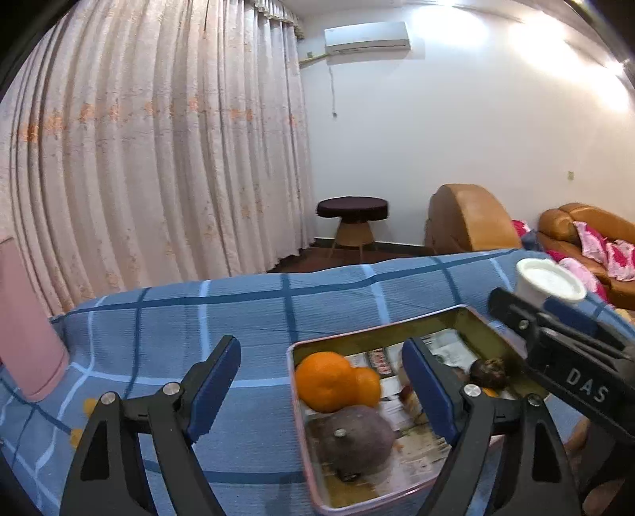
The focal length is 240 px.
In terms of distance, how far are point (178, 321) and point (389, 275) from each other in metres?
0.266

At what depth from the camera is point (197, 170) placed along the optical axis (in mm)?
1070

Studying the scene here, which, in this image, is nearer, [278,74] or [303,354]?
[303,354]

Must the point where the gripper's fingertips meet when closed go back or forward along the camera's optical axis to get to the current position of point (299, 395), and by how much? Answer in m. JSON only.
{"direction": "forward", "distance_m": 0.031}

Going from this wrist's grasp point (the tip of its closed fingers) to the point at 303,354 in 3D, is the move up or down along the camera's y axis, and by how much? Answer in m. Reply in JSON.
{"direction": "down", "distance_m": 0.039}

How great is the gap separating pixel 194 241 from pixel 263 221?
0.672 meters

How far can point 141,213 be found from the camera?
87.9 centimetres

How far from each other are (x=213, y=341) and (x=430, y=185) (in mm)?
2353

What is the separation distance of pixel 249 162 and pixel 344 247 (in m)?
1.208

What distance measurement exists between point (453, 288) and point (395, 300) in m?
0.084

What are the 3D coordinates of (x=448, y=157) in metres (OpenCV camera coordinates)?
(1.204, -1.082, 1.868)

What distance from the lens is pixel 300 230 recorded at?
234.5 centimetres

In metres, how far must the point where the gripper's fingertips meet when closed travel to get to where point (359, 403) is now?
0.083

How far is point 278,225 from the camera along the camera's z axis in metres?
2.013

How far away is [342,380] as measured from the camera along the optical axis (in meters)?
0.158

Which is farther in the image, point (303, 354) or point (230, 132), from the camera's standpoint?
point (230, 132)

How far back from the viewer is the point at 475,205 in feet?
3.348

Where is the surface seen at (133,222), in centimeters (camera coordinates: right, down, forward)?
(-84.5, -23.1, 85.7)

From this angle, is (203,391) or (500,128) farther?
(500,128)

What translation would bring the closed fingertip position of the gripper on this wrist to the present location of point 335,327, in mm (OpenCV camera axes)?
(18, 24, 133)

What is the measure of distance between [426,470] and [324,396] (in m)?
0.102

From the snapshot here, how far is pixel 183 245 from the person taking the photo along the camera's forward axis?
3.722 ft

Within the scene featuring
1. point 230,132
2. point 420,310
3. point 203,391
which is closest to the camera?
point 203,391

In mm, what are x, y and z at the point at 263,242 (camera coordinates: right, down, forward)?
(-430, -240, 1834)

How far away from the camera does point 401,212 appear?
2.305 meters

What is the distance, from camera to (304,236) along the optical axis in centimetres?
242.3

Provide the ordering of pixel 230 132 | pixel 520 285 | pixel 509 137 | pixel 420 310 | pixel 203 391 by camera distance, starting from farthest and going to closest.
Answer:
pixel 509 137
pixel 230 132
pixel 420 310
pixel 520 285
pixel 203 391
